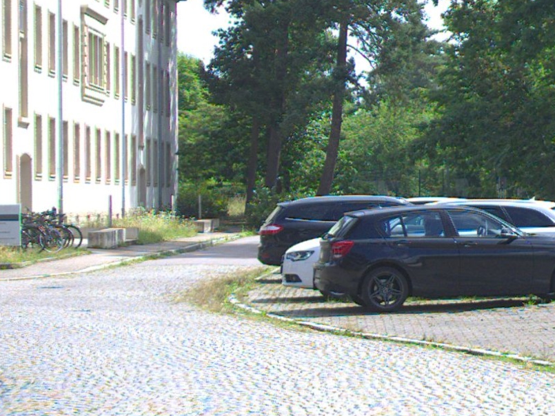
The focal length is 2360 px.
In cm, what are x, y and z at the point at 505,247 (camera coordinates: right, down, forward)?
(315, 54, 3256)

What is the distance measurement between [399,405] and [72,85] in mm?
63064

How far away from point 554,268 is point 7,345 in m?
9.77

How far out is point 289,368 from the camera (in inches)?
844

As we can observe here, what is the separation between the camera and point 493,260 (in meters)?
32.5

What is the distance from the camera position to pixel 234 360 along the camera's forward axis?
74.2 ft

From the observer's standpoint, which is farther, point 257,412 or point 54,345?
point 54,345

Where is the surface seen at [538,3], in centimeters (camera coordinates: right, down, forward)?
(878, -685, 7932)

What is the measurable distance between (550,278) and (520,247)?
604 mm

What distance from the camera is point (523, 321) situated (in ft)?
98.8

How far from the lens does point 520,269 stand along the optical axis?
32.5 metres

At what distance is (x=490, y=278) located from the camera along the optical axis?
32460 mm

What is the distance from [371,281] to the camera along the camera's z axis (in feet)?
106

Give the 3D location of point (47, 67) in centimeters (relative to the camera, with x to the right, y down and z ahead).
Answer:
(-726, -439, 7510)

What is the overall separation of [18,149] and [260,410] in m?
52.9

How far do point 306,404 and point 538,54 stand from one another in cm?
6113

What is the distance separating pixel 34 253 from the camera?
177 ft

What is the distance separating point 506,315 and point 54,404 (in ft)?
47.5

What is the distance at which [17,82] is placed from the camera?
69505 mm
